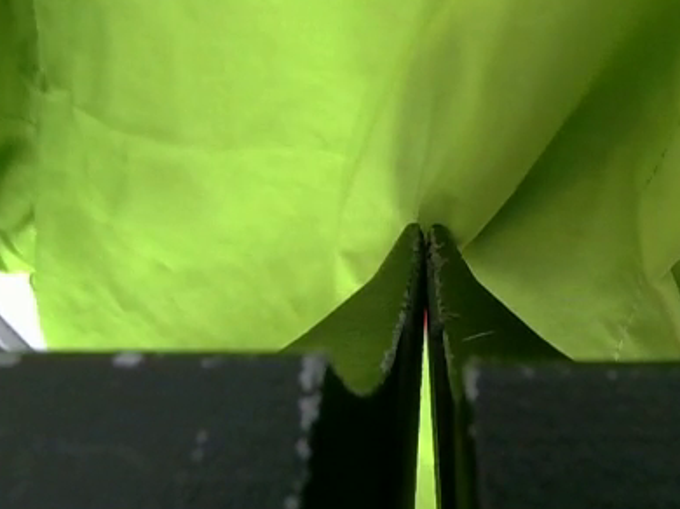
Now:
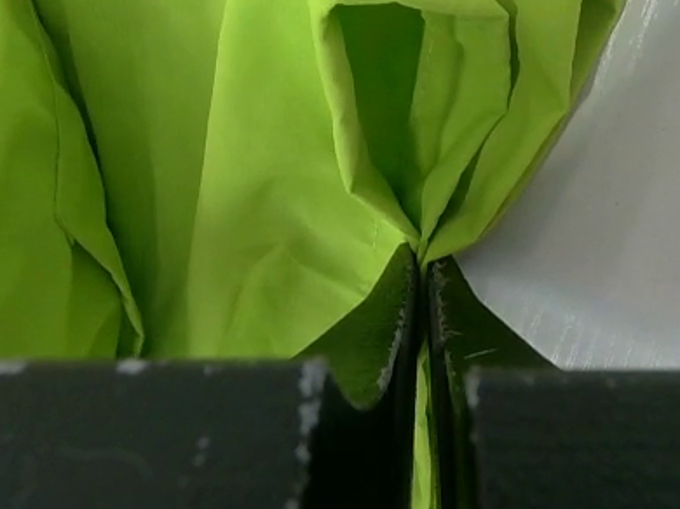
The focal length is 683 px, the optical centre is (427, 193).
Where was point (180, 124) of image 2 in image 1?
out of view
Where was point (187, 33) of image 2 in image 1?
out of view
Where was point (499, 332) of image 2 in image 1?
on the gripper
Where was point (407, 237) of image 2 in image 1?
moved
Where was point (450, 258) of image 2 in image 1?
on the gripper
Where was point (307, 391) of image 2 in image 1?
on the gripper
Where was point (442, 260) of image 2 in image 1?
on the gripper
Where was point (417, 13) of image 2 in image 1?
out of view
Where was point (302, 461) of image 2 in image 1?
on the gripper
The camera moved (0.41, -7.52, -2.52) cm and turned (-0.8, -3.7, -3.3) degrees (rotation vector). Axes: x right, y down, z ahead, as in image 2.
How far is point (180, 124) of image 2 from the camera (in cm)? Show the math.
Same point in image 1: out of view, so can't triangulate
Depth ≈ 17.8 cm
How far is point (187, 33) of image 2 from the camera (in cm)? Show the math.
Same point in image 1: out of view, so can't triangulate
Depth ≈ 16.7 cm
